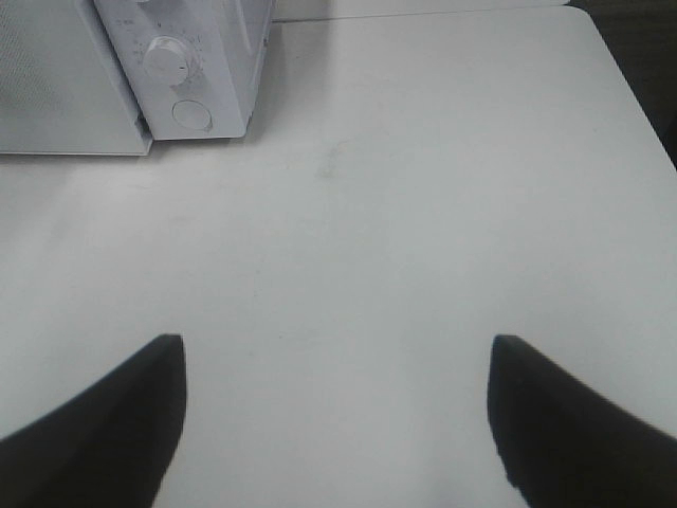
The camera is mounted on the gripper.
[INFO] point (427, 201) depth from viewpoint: 47.6 centimeters
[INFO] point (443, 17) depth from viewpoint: 68.1 centimeters
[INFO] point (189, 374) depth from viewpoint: 38.5 centimeters
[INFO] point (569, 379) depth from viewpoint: 9.5 centimeters
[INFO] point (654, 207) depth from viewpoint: 45.7 centimeters
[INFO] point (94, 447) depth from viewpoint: 7.6 centimeters
